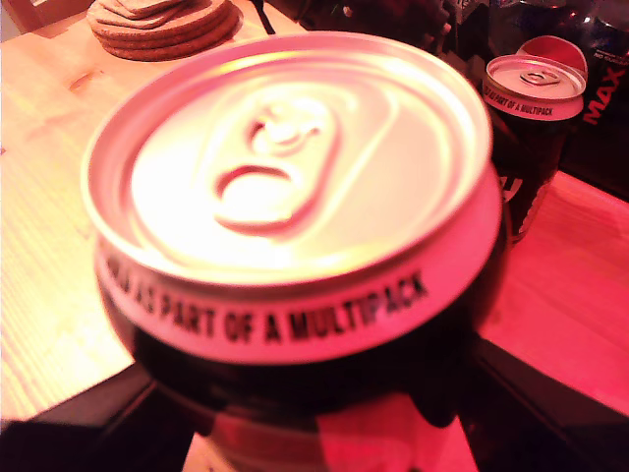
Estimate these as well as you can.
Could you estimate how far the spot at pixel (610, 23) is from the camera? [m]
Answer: 0.305
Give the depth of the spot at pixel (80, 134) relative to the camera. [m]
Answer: 0.461
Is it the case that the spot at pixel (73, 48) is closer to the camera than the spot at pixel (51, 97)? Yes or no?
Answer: No.
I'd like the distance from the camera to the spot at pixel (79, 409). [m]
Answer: 0.081
